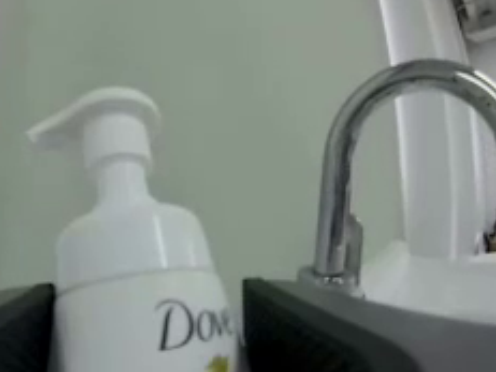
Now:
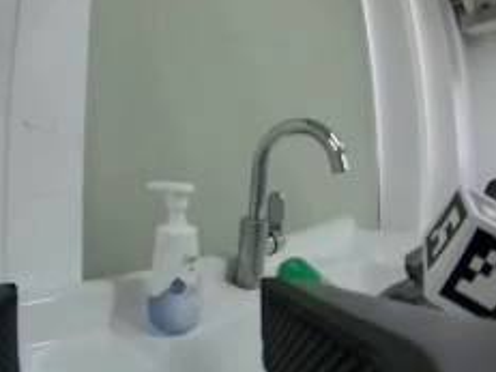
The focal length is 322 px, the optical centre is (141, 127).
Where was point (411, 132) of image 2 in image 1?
[439, 139]
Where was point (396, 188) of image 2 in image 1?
[423, 205]
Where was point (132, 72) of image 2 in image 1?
[93, 8]
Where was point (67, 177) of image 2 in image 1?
out of view
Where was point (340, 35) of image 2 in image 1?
[362, 22]
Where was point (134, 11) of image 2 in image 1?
out of view
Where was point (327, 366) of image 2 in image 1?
on the gripper
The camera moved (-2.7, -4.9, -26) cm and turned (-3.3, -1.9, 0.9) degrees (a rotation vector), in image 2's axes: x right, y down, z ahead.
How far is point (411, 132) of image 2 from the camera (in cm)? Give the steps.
Match in image 1: (439, 139)
Lens distortion: too large to triangulate
Depth by eye: about 122.8 cm
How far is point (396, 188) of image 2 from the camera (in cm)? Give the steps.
Match in image 1: (423, 205)
Lens distortion: too large to triangulate
Depth by eye: about 125.6 cm
